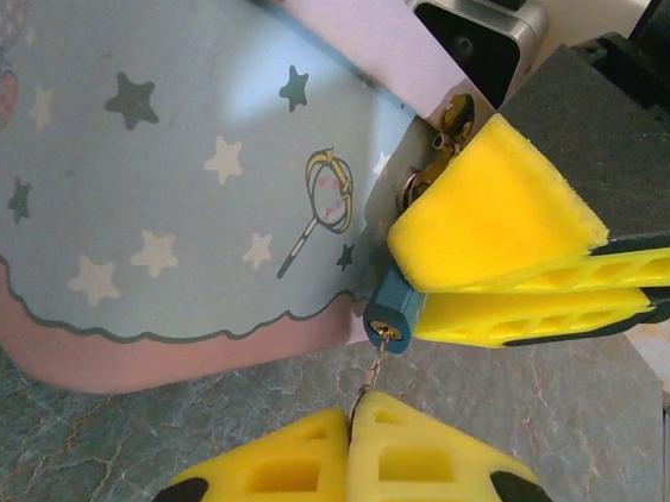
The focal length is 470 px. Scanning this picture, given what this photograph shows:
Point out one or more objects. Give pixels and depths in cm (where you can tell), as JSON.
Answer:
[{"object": "small gold ring", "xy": [407, 186]}, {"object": "padlock", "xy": [392, 308], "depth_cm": 9.5}, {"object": "pale-blue tin", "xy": [149, 175], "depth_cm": 5.8}, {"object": "counter", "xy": [113, 474], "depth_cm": 14.7}, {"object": "thin metal key", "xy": [374, 371]}]

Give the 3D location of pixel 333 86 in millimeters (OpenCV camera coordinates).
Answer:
(0, -28, 79)

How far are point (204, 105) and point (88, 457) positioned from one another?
0.435ft

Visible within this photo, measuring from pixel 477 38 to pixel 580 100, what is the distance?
0.205 feet

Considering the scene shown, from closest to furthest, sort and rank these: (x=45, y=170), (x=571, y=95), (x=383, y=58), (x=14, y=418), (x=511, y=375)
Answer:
(x=45, y=170) < (x=383, y=58) < (x=571, y=95) < (x=14, y=418) < (x=511, y=375)

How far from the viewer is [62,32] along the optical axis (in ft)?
0.183

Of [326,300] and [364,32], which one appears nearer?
[364,32]

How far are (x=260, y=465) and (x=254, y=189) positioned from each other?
0.137 feet

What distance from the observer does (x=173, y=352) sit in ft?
0.217

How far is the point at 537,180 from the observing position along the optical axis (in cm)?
9.2

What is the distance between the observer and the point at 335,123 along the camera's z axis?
0.083 meters

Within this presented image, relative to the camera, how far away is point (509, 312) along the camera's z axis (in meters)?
0.109

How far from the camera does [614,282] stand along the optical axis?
0.328ft

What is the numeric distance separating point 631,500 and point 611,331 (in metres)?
0.322

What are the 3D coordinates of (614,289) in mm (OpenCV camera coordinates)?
(68, 9, 112)

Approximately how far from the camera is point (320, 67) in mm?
74

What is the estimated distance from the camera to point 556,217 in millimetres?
88

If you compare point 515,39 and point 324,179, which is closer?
point 324,179
